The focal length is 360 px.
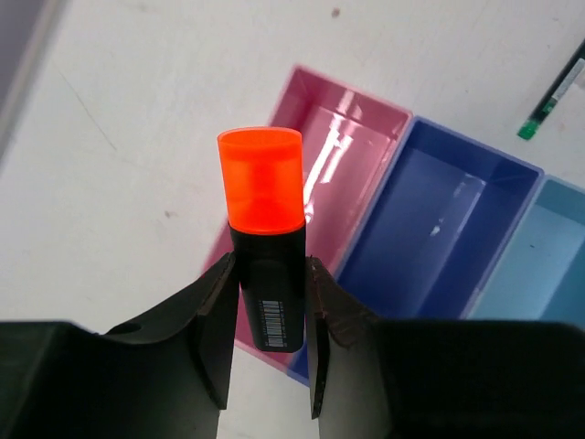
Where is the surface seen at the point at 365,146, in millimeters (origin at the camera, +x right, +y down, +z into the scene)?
(59, -57, 268)

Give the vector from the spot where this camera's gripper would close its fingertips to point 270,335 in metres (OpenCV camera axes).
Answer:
(-0.001, 0.032, 0.006)

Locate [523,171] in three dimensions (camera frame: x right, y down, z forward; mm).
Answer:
(131, -28, 196)

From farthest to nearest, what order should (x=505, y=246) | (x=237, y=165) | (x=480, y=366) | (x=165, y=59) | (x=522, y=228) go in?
(x=165, y=59) > (x=522, y=228) > (x=505, y=246) > (x=237, y=165) > (x=480, y=366)

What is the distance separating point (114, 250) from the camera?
312 mm

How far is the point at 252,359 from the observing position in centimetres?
29.4

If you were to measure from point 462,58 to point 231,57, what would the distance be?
0.17 metres

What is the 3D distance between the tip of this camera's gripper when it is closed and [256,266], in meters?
0.02

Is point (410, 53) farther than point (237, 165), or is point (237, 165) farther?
point (410, 53)

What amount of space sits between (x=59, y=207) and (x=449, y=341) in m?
0.36

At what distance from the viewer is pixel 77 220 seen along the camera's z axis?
1.042 ft

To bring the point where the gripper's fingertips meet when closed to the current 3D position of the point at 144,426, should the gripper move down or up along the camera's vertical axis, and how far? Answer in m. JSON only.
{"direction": "down", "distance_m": 0.017}

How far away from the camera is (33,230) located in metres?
0.33

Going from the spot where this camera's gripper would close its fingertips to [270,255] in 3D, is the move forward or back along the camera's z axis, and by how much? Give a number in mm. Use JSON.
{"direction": "back", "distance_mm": 21}

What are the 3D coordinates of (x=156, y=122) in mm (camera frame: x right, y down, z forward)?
(-108, -85, 300)

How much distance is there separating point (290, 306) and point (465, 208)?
0.18 metres

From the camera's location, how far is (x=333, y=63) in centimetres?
27.3

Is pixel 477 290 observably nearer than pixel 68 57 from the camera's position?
Yes

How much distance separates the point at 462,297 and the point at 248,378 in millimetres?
180

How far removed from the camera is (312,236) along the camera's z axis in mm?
280

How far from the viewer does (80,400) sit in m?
0.04

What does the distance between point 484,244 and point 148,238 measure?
255mm

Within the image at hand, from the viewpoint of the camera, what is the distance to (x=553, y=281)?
0.25 meters

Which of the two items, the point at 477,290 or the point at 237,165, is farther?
the point at 477,290

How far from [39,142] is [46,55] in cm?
7.7

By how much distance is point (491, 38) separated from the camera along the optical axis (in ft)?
0.83

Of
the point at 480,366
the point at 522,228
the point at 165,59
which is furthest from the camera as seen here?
the point at 165,59
